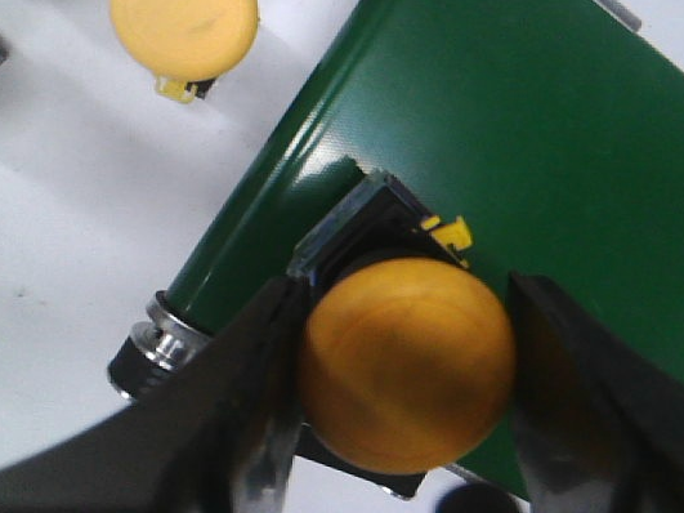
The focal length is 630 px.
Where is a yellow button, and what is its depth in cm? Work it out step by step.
Position in the image: (182, 0)
Edges: (111, 8), (256, 8)
Apparent size = 256 - 111 = 145 px
True size ≈ 3.7 cm
Distance from the camera = focal length * true size / apparent size = 630 * 3.7 / 145 = 16.1 cm
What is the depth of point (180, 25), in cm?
16.9
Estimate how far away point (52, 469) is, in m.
0.061
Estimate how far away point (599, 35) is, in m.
0.206
